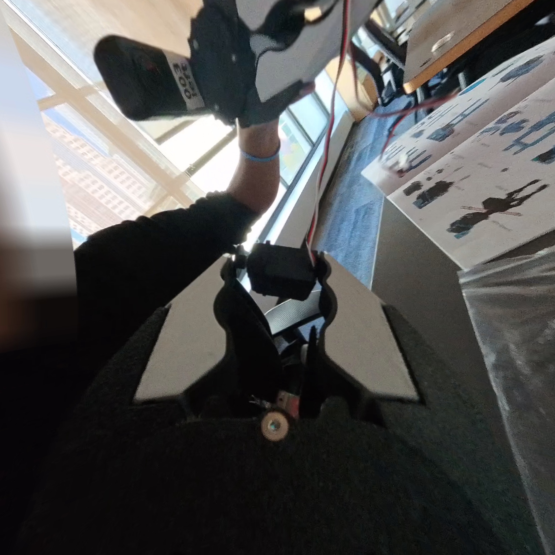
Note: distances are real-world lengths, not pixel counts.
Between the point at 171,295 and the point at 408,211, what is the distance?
0.344 m

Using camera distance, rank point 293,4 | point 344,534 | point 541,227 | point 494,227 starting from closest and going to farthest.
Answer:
point 344,534, point 293,4, point 541,227, point 494,227

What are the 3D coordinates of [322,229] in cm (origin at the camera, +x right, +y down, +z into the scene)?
(44.6, -47.5, 232.5)

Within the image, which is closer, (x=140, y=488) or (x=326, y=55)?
(x=140, y=488)

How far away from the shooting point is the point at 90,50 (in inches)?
59.70

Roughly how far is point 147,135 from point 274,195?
183.6 cm

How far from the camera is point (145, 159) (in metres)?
1.700

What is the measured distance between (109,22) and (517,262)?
2630 millimetres

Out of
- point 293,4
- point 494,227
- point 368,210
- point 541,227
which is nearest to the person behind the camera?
point 293,4

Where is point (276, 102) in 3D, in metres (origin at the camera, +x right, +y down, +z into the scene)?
(-0.001, -0.136, 0.181)

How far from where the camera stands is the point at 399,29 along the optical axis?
4274 millimetres

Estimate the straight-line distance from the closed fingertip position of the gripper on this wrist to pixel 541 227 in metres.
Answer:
0.214

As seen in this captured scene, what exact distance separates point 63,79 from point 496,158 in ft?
7.486

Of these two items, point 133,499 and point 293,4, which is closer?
point 133,499

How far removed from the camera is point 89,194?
4.896ft

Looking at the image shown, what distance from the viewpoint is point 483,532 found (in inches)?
1.50

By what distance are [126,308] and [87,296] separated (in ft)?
0.142

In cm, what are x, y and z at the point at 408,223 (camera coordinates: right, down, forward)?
(16.9, -7.0, 30.1)

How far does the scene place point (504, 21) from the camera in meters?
0.586

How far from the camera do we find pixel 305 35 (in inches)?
5.78

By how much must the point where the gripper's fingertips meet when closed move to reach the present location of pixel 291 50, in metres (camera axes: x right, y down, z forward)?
(0.010, -0.137, 0.003)

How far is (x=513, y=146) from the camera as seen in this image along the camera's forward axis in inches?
10.11

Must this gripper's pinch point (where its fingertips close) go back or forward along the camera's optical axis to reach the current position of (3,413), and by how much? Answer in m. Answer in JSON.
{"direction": "forward", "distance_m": 0.046}

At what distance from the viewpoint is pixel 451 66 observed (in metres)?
0.916

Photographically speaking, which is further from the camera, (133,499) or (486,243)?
(486,243)

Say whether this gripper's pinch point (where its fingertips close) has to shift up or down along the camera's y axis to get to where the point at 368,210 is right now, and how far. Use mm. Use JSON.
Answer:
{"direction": "up", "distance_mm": 552}

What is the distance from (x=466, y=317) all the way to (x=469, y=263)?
56mm
